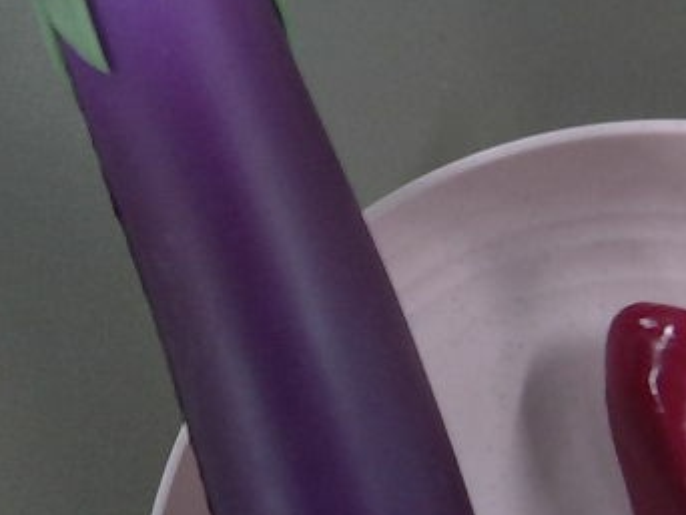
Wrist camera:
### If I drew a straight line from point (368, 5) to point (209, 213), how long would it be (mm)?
Approximately 127 mm.

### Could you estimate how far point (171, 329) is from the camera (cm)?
Depth: 12.7 cm.

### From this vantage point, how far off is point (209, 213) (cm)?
Approximately 12.2 cm.

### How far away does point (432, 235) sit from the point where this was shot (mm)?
195 mm.

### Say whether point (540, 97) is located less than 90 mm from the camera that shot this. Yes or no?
no

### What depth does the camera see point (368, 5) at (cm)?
Maybe 23.3 cm.

